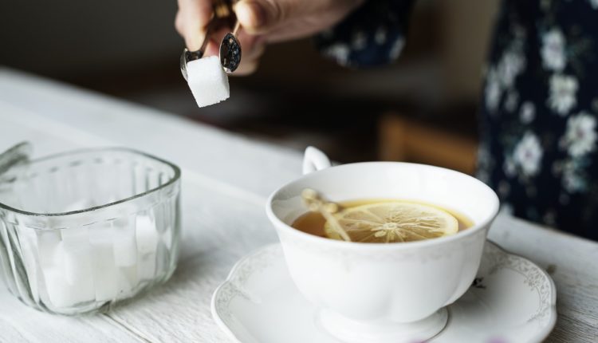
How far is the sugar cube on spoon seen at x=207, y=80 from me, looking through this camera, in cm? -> Depth: 44.7 centimetres.
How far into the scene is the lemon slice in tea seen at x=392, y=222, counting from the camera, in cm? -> Estimated at 42.7 centimetres.
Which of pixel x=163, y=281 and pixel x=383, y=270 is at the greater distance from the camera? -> Pixel x=163, y=281 sits farther back.
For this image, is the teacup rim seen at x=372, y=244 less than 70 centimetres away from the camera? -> Yes
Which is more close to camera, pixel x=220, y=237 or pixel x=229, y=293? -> I'd say pixel x=229, y=293.
